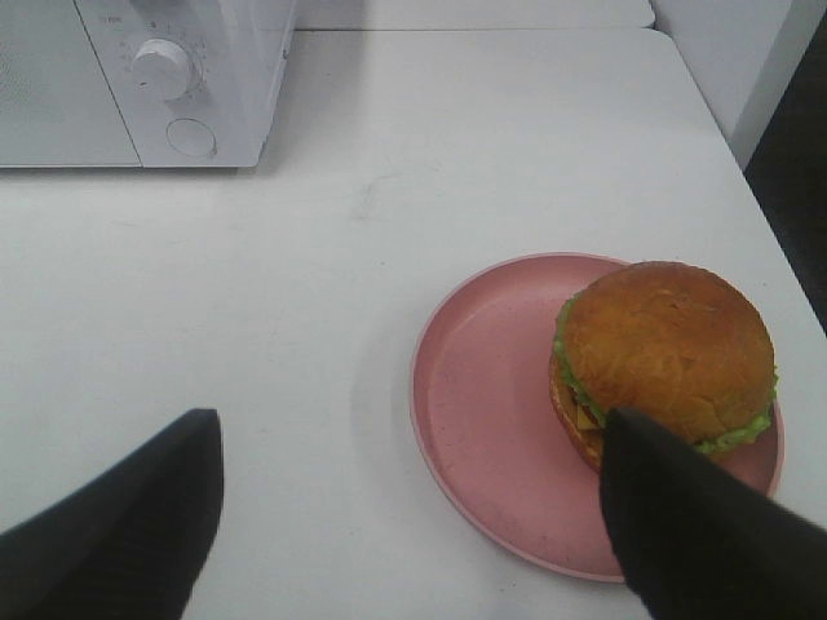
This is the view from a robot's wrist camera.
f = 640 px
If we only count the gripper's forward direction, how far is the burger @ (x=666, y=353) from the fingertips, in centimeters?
16.3 centimeters
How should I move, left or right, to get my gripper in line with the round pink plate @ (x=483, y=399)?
Right
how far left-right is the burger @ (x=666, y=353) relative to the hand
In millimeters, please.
Right: 119 millimeters
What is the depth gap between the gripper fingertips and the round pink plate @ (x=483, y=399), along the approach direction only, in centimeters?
23.3 centimeters
